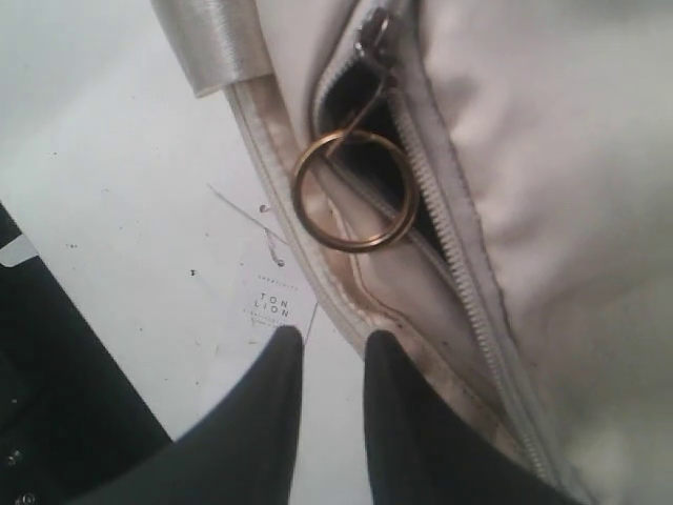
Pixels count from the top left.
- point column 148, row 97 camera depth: 26.0 centimeters.
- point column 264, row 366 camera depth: 9.6 centimeters.
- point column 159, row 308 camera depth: 28.7 centimeters.
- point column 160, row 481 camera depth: 6.2 centimeters.
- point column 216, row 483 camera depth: 6.1 centimeters.
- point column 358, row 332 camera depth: 14.7 centimeters.
